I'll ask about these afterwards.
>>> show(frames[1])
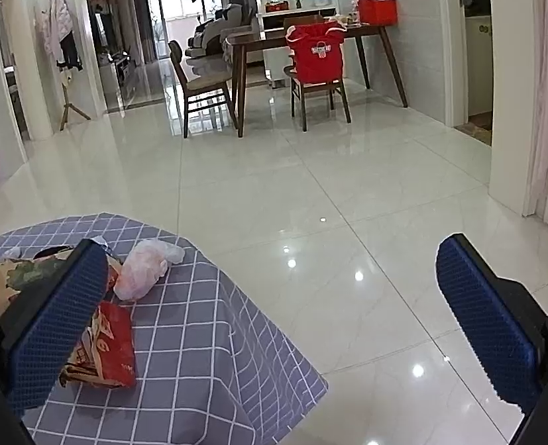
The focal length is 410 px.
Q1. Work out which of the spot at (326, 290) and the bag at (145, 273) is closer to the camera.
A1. bag at (145, 273)

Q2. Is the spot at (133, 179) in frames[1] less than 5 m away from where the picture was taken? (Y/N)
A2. Y

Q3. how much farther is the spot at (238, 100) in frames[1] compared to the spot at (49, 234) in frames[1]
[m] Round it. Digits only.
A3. 2.4

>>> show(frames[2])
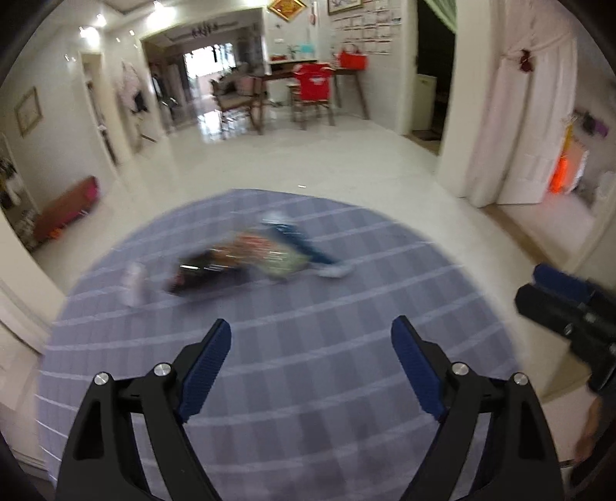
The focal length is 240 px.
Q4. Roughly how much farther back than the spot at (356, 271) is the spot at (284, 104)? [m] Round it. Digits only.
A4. 3.1

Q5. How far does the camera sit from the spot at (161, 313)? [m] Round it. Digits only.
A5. 0.2

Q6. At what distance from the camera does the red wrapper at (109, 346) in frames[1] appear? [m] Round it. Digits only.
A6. 0.3

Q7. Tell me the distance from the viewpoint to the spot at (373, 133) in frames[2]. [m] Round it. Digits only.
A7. 2.3

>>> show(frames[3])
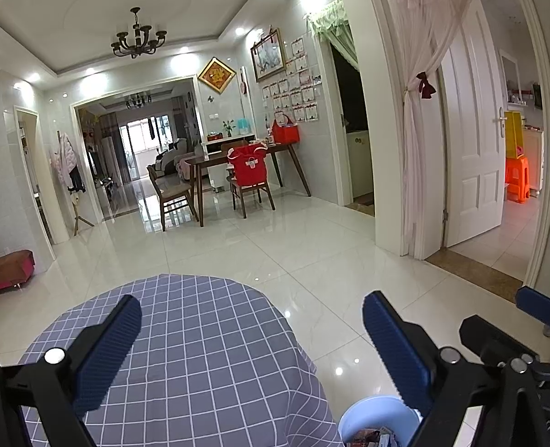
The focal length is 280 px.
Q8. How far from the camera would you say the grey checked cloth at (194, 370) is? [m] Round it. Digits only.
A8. 0.4

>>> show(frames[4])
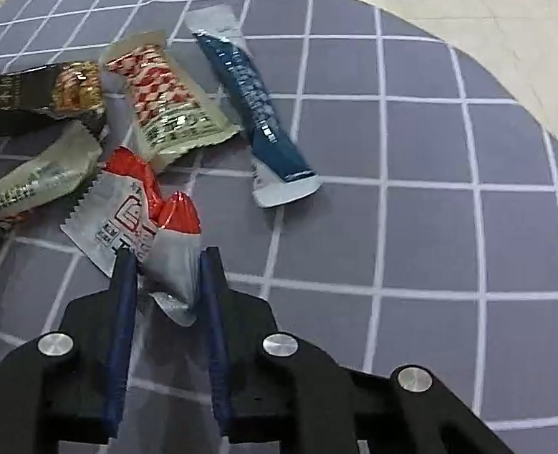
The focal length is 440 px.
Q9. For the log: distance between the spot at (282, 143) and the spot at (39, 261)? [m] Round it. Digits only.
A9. 0.1

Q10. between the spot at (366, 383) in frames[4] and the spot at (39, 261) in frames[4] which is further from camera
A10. spot at (39, 261) in frames[4]

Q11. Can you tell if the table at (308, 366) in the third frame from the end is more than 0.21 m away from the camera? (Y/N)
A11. N

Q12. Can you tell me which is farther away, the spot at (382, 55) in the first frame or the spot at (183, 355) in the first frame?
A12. spot at (382, 55) in the first frame

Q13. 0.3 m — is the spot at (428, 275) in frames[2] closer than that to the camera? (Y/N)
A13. Y

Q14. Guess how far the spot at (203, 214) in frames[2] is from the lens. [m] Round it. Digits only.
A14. 0.3

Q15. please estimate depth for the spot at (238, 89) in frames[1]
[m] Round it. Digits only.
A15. 3.0

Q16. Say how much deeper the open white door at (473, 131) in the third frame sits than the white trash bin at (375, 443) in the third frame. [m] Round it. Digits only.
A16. 0.9

